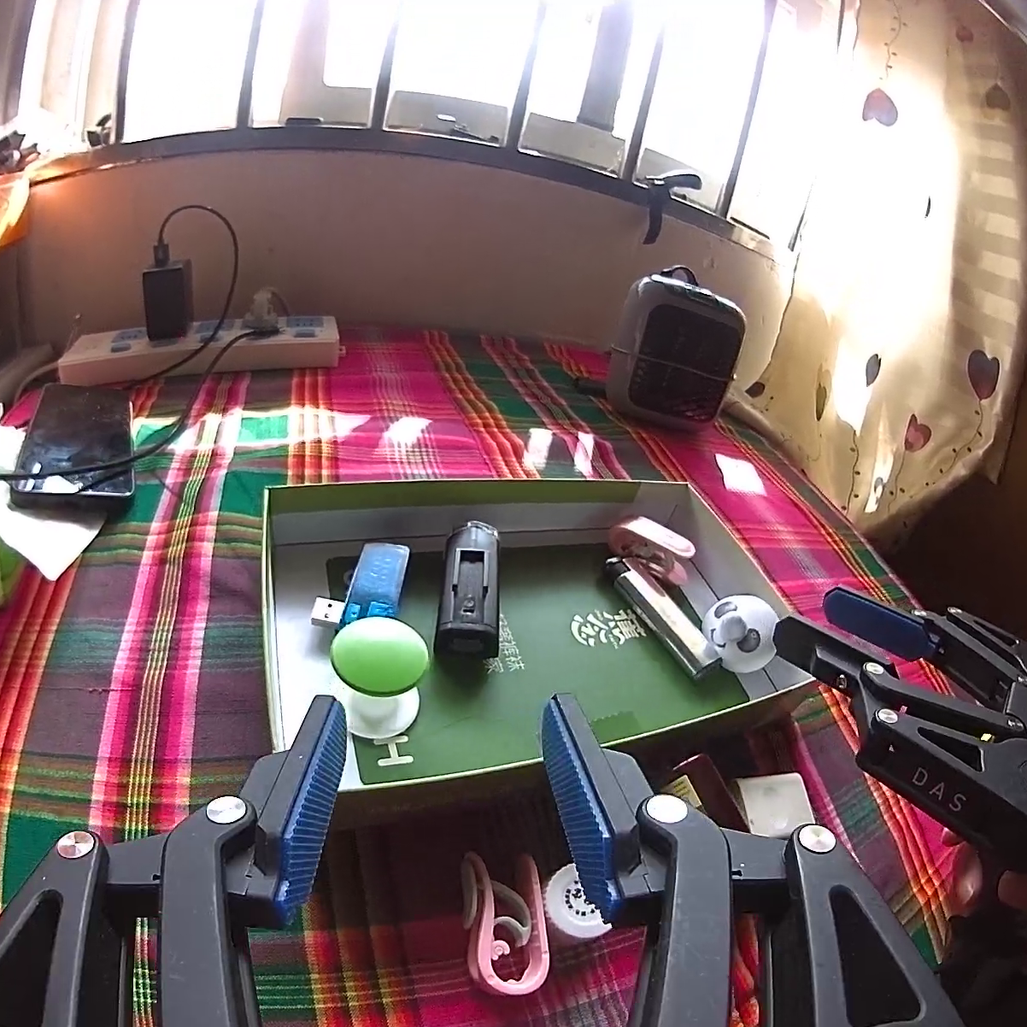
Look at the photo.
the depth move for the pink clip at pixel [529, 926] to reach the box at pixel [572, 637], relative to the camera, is farther
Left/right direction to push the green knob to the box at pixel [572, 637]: right.
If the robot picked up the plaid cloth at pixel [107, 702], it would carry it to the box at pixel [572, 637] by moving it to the right in the frame.
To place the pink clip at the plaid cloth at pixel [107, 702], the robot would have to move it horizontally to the left in the image.
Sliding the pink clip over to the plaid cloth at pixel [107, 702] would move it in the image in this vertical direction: up.
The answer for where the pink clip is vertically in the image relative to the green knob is down.
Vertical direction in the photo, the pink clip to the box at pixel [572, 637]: up.
